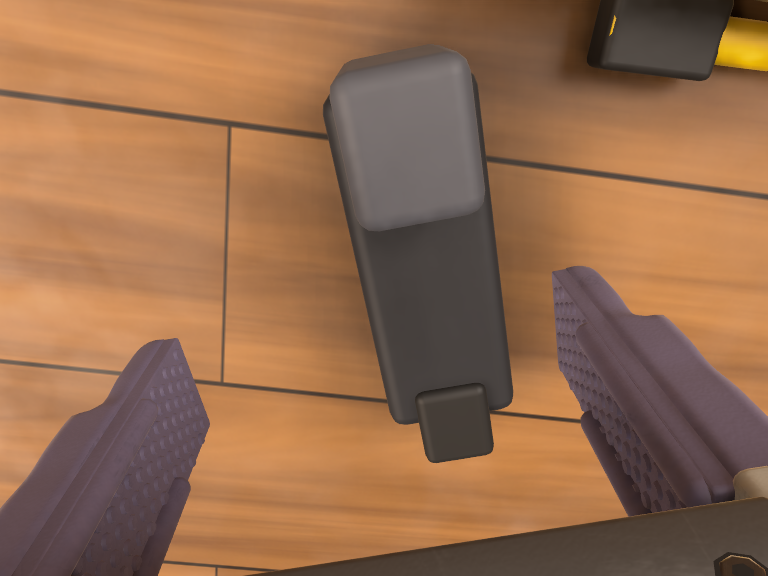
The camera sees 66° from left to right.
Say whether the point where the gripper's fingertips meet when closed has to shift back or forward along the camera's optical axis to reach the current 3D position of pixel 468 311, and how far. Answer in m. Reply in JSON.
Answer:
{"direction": "forward", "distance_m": 0.059}

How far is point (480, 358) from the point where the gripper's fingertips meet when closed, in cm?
7.8

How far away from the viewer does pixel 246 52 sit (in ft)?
0.709

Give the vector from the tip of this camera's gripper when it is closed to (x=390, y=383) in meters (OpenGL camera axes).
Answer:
(0.006, -0.020, -0.072)

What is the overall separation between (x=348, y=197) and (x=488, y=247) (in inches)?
2.00

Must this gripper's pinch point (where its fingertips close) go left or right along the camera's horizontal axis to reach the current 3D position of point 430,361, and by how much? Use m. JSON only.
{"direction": "right", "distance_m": 0.021}

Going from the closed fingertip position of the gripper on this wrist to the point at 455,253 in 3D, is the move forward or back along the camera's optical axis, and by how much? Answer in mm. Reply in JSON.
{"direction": "forward", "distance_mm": 50}

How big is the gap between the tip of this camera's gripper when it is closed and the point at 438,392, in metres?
0.079

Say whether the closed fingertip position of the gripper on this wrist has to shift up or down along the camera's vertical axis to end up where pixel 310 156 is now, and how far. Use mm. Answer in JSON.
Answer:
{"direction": "up", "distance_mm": 68}

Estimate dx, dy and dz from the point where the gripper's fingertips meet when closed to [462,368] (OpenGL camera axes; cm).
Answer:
(3.3, -1.4, -6.9)

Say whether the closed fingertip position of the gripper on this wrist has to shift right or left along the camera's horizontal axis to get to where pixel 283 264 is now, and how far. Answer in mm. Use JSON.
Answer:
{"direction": "left", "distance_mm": 40}

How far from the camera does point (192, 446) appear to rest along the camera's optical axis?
0.146 m

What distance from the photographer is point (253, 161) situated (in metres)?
0.233

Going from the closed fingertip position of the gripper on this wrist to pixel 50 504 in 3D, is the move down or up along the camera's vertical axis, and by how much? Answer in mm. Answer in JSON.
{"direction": "down", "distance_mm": 19}

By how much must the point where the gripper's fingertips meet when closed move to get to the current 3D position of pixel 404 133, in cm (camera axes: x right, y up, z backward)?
(0.9, 5.7, -0.3)

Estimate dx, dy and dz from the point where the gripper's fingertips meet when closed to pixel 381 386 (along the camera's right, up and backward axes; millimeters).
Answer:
(2, -30, -125)

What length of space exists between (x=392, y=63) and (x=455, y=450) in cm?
14.9

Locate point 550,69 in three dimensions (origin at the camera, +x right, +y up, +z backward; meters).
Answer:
(0.063, 0.082, -0.221)

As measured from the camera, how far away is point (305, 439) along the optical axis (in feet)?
0.950

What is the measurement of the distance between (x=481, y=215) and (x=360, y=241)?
42 mm
